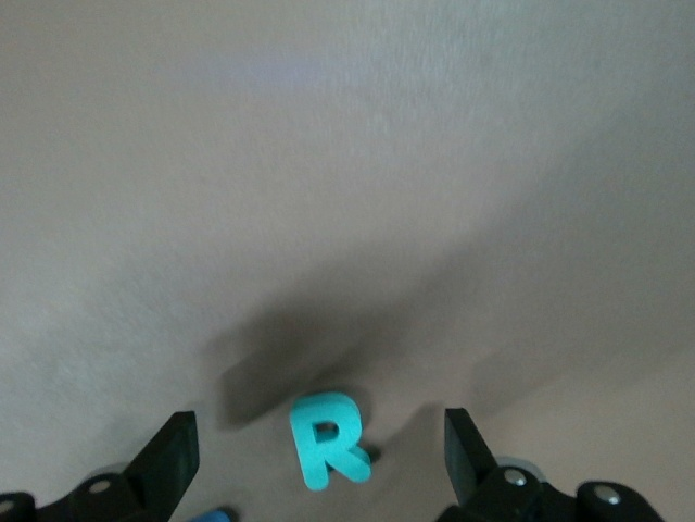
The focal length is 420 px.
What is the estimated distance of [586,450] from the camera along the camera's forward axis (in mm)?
166

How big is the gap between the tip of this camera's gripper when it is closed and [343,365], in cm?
2.3

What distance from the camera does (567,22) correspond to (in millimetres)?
143

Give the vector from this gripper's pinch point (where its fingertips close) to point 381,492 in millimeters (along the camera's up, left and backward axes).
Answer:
(-32, -24, -4)

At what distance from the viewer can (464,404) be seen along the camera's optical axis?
0.163 m

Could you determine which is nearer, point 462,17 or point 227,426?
point 462,17

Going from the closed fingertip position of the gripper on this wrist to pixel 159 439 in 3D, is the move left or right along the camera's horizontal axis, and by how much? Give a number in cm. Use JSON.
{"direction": "left", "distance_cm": 4.7}

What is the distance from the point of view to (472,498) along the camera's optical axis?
0.094 m

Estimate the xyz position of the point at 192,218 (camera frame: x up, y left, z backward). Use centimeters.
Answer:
(1.6, 5.7, -15.1)

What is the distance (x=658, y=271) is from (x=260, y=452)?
16.7 cm

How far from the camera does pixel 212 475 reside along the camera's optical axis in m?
0.166

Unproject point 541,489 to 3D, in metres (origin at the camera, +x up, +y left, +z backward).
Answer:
(-0.055, -0.046, -0.101)

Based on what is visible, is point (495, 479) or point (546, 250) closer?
point (495, 479)

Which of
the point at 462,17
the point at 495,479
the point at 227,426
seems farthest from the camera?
the point at 227,426

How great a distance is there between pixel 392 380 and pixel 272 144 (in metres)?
0.098

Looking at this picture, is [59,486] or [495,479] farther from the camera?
[59,486]

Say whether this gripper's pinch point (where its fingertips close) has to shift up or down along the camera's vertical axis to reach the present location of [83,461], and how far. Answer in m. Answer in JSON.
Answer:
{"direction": "down", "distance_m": 0.019}

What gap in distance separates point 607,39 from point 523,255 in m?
0.079

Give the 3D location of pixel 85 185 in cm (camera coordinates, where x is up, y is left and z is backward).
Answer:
(2.8, 9.5, -15.0)

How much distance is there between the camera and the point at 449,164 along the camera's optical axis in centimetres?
15.0

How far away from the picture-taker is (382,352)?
0.159m

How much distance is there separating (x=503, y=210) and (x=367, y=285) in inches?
2.22

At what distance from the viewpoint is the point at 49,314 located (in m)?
0.156

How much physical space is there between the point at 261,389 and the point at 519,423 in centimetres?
10.2

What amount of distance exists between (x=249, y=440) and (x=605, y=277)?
0.150 m

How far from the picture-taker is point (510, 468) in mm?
107

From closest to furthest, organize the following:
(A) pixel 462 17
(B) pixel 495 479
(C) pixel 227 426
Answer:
(B) pixel 495 479 → (A) pixel 462 17 → (C) pixel 227 426
